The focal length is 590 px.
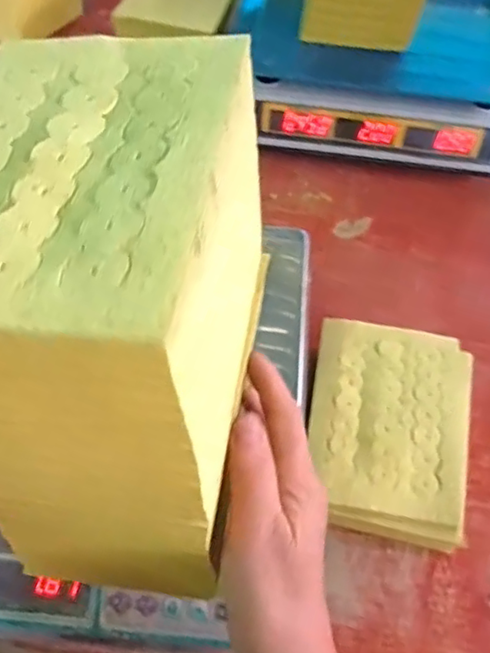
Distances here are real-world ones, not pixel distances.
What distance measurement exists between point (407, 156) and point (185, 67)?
479mm

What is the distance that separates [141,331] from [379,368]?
1.110 ft

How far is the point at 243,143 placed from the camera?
267 millimetres

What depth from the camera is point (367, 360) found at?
0.484m

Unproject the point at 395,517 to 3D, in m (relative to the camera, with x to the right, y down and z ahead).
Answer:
(0.107, 0.136, 0.422)

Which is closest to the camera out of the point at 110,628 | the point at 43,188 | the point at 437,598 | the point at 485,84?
the point at 43,188

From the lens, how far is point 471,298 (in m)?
0.586

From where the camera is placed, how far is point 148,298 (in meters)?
0.178

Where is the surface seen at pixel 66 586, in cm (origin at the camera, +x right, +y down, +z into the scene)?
(-12.3, 17.9, 41.4)

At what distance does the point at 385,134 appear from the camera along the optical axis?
25.60 inches

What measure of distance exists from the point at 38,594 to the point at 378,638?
244 millimetres

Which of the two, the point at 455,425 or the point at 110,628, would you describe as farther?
the point at 455,425

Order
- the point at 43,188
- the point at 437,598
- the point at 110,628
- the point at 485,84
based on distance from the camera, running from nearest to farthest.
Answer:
the point at 43,188 < the point at 110,628 < the point at 437,598 < the point at 485,84

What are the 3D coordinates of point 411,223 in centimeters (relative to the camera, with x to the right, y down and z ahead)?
(18.5, -11.4, 64.8)

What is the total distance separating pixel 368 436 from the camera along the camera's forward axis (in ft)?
1.478

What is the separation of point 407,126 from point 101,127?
0.486 metres

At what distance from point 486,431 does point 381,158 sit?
0.331 metres

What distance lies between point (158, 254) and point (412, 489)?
1.041 feet

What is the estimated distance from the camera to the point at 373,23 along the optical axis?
62.1 centimetres

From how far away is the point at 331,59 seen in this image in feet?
2.127

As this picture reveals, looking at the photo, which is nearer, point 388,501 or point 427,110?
point 388,501

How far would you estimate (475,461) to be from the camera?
50.5cm

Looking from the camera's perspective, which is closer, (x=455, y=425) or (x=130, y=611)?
(x=130, y=611)
